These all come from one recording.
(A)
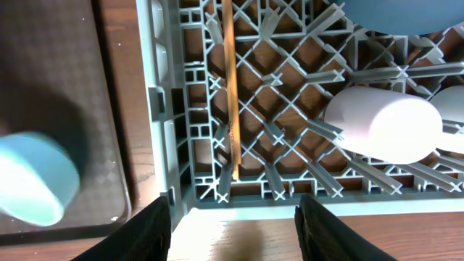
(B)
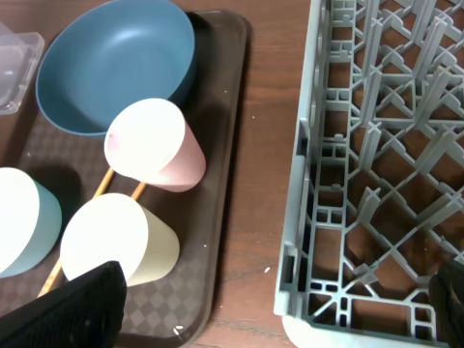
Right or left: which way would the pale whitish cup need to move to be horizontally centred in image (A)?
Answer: left
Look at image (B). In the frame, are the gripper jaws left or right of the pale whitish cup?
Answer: right
